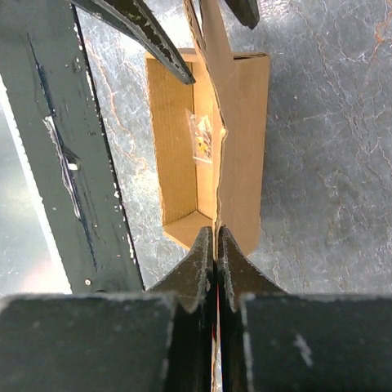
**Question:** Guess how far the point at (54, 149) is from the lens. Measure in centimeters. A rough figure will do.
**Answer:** 41

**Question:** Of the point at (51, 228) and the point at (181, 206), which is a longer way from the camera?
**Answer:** point at (51, 228)

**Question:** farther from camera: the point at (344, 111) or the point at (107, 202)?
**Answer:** point at (107, 202)

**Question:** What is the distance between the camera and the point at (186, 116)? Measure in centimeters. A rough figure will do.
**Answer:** 31

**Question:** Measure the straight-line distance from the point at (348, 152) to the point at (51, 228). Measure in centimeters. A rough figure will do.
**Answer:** 38

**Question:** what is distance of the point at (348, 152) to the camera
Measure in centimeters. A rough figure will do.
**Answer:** 31

